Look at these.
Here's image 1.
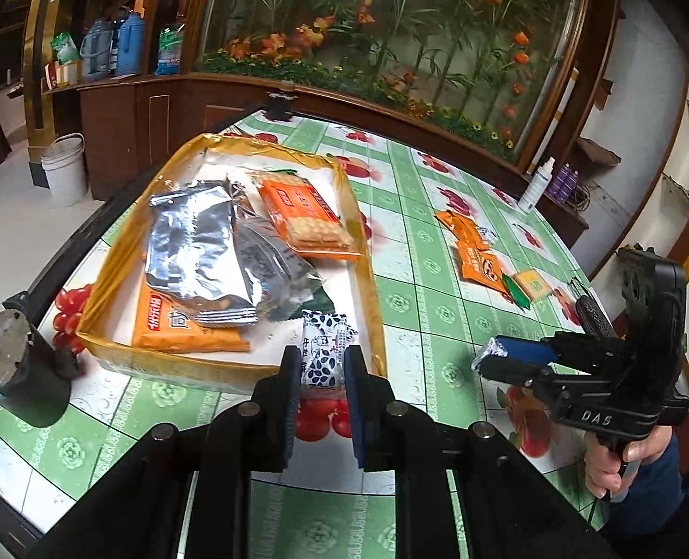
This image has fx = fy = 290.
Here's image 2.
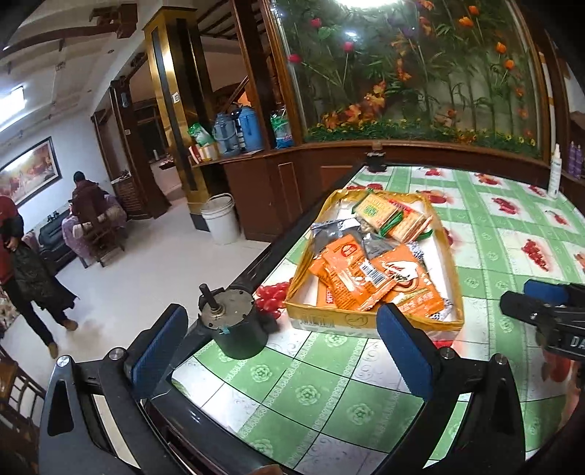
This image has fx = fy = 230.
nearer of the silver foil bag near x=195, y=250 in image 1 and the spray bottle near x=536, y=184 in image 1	The silver foil bag
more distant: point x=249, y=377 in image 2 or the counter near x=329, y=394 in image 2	Point x=249, y=377 in image 2
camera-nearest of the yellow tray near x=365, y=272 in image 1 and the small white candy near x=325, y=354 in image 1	The small white candy
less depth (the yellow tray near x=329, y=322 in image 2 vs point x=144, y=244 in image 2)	The yellow tray near x=329, y=322 in image 2
